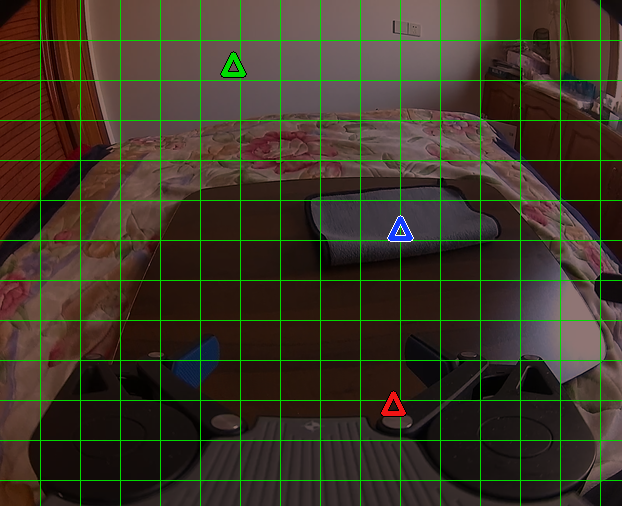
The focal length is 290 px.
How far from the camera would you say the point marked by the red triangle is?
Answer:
23.9 centimetres.
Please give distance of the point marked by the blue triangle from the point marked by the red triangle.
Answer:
25.6 centimetres.
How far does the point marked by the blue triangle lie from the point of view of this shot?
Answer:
40.9 centimetres.
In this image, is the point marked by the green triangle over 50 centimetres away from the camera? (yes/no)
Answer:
Yes.
